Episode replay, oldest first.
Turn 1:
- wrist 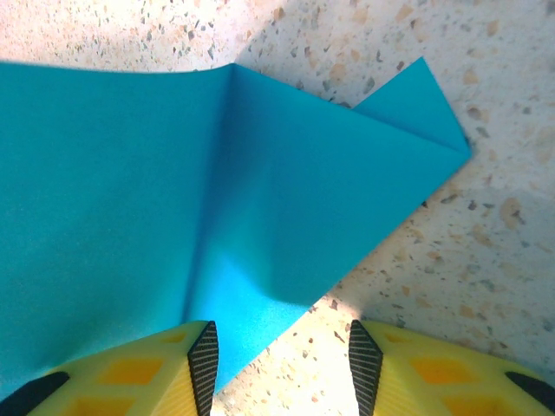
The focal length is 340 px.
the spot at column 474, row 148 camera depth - 0.064 m
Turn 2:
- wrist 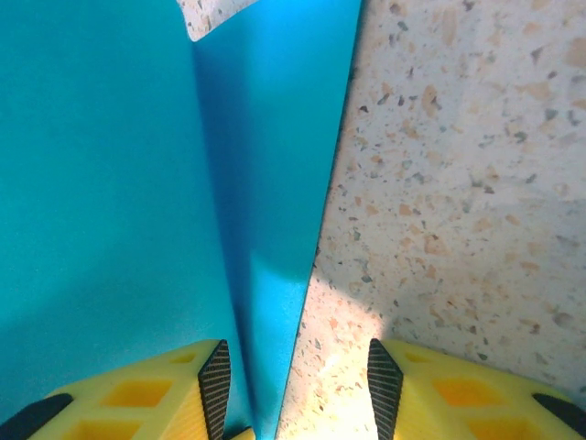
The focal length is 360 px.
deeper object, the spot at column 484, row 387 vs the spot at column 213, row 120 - the spot at column 213, row 120
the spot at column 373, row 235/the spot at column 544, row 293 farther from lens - the spot at column 373, row 235
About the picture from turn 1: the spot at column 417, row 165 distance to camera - 0.070 m
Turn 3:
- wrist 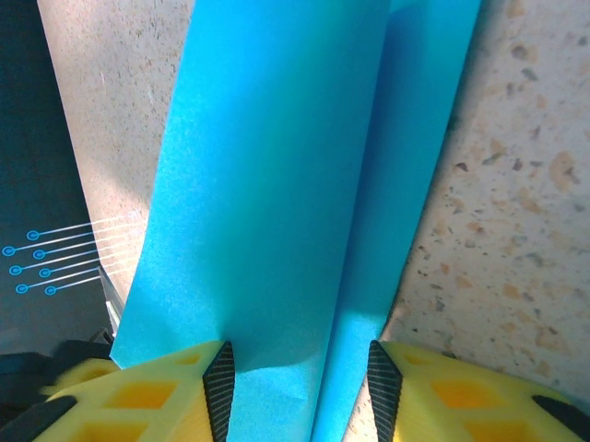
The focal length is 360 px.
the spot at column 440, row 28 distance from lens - 0.064 m
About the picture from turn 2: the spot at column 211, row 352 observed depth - 0.080 m
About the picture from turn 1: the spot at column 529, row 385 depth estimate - 0.057 m
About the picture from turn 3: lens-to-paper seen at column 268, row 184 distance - 0.084 m
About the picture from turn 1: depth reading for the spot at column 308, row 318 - 0.106 m
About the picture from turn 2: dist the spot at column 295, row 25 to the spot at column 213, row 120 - 0.042 m
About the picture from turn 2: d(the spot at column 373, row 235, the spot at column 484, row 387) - 0.039 m
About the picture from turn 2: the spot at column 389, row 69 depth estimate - 0.075 m
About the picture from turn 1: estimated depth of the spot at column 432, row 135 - 0.068 m
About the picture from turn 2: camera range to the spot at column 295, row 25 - 0.090 m
